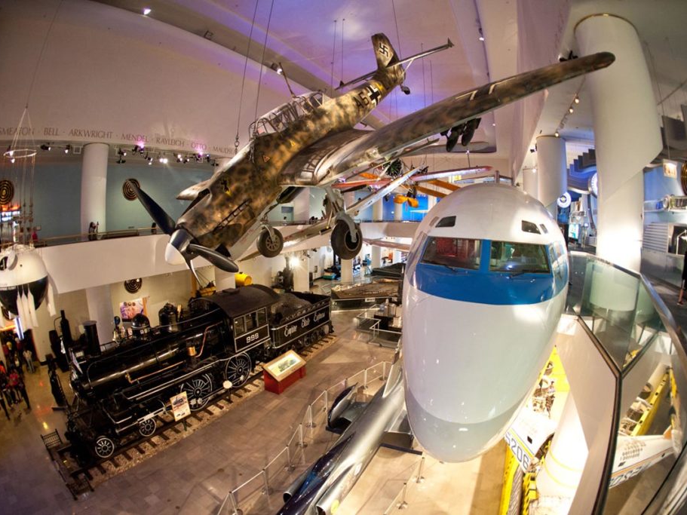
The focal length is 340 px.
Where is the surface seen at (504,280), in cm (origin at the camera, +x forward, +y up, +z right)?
(347, -24, 167)

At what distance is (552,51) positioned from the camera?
18.0ft

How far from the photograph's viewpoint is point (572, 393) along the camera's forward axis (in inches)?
207

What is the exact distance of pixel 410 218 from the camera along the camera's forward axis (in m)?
37.4

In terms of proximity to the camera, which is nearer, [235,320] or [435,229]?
[435,229]

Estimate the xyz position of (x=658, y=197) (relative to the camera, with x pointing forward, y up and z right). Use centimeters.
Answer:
(1175, 211, 1101)

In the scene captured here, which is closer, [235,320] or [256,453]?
[256,453]

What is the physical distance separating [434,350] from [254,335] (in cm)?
912

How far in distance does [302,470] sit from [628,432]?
684cm

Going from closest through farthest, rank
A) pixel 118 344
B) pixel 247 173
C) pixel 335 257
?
pixel 247 173
pixel 118 344
pixel 335 257

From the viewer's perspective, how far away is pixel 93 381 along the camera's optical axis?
7.97 metres

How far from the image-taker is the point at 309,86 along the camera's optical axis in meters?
19.2

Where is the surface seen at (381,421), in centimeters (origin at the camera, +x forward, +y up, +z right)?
(719, -352, 82)

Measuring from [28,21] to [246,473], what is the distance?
1434 centimetres

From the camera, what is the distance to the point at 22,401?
35.8 ft

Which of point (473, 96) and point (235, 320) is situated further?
point (235, 320)

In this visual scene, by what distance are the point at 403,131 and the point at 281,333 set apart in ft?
30.0

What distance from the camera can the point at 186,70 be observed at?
13.7 metres

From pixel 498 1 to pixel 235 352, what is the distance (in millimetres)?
11619

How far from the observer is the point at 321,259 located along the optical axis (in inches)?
1186

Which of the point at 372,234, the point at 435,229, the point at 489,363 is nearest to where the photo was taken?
the point at 489,363

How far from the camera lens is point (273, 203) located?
8.41 m

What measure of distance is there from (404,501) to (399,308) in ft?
30.6
